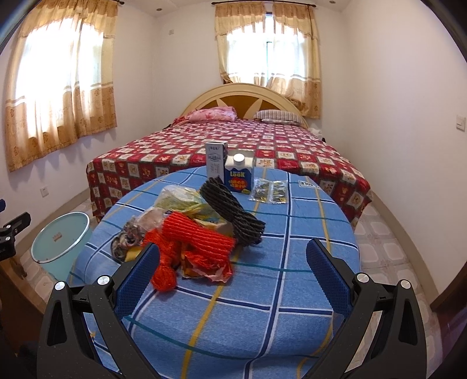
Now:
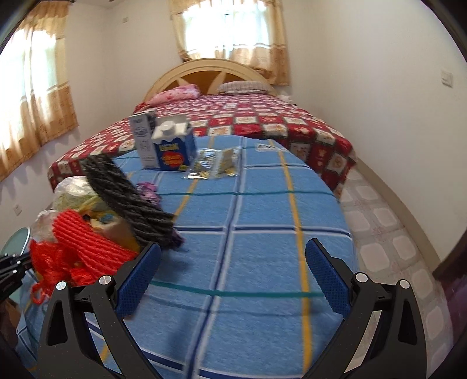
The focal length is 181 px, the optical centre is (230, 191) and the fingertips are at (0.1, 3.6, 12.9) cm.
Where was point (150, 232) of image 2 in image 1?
[252, 231]
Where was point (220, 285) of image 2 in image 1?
[285, 266]
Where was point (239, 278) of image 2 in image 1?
[295, 263]
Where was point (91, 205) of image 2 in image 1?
[196, 209]
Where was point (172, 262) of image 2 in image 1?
[253, 253]
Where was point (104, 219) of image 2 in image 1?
[210, 220]
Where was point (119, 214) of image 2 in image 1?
[225, 218]
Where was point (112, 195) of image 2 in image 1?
[228, 205]
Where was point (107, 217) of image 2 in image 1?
[212, 219]
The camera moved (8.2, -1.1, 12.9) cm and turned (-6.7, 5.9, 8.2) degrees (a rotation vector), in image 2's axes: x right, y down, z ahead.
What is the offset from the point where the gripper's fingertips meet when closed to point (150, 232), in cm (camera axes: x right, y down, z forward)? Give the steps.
In image 1: (252, 231)
Lens distortion: too large to triangulate
Estimated depth ≈ 14.7 cm
Right of the camera ≈ -7.2 cm
Down from the camera ≈ 3.7 cm
From the fingertips = (right, down, depth) − fingertips = (-7.2, 3.7, 14.7) − (0.1, 3.6, 12.9) = (-7.3, 0.1, 1.8) cm
Between the fingers? no
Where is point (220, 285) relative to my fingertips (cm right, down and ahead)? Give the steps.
In image 1: (285, 266)
Lens distortion: too large to triangulate
Estimated depth ≈ 15.0 cm
Right of the camera ≈ -0.9 cm
Down from the camera ≈ 8.7 cm
From the fingertips = (right, down, depth) − fingertips = (-0.9, 8.7, 15.0) − (0.1, 3.6, 12.9) = (-1.0, 5.1, 2.1) cm
Between the fingers? no
